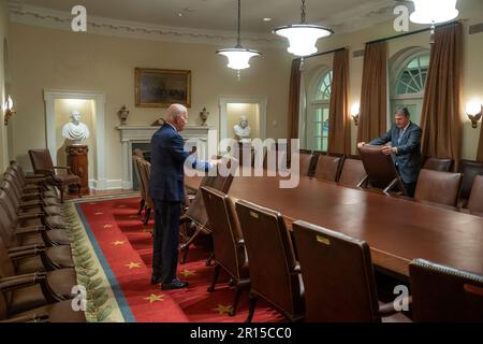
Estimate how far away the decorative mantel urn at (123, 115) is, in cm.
782.4
